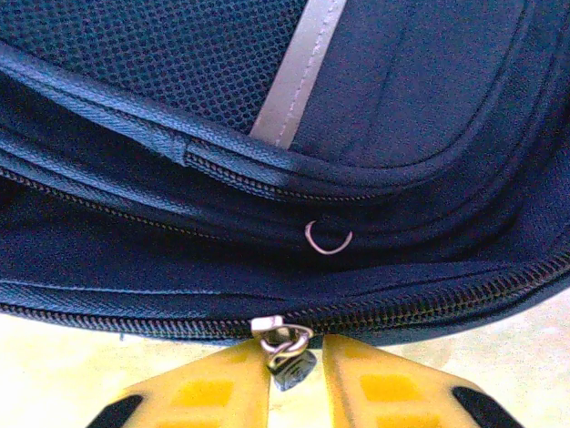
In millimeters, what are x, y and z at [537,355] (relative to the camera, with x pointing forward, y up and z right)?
(142, -58, 103)

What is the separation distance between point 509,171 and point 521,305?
4.7cm

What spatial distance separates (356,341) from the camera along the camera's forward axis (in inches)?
3.29

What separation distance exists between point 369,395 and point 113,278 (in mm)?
63

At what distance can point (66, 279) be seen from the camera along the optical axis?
0.083m

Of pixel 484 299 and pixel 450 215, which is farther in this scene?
pixel 450 215

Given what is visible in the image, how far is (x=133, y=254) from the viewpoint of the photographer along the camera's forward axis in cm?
9.2

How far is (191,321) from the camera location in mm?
82

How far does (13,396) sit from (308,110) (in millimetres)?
139

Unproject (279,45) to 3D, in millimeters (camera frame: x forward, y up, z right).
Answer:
(96, 46, -1)

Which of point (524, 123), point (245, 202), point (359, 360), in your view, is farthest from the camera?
point (524, 123)

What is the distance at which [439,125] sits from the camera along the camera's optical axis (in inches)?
4.06

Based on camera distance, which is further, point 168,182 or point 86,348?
point 86,348

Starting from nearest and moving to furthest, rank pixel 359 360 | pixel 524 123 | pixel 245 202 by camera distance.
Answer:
pixel 359 360 → pixel 245 202 → pixel 524 123

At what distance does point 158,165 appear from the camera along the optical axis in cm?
9.1

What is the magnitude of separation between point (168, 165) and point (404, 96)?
0.069 meters

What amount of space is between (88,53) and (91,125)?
0.054ft

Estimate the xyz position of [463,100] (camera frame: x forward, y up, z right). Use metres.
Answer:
(0.106, 0.035, 0.054)

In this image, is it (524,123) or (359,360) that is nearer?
(359,360)

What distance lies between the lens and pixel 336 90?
3.76 inches

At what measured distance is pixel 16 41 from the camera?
7.8cm

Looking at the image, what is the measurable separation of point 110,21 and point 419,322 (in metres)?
0.108

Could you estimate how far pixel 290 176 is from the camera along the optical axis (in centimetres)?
8.8
